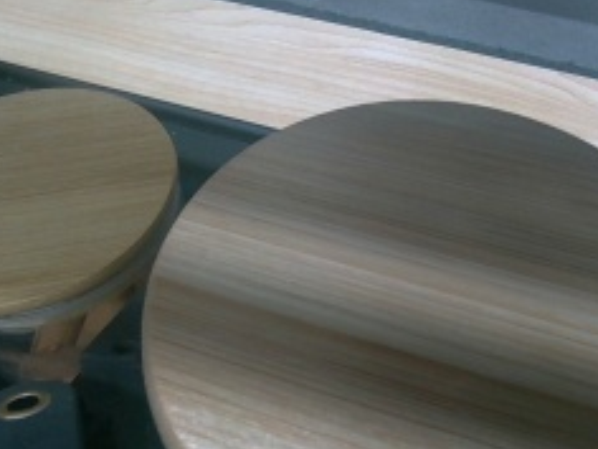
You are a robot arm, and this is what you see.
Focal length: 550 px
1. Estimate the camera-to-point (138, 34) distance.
0.332 meters
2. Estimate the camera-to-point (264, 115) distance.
0.285 meters
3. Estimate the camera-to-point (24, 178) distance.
0.129 meters
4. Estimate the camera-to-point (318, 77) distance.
0.303 meters
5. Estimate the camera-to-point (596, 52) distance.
1.329 meters
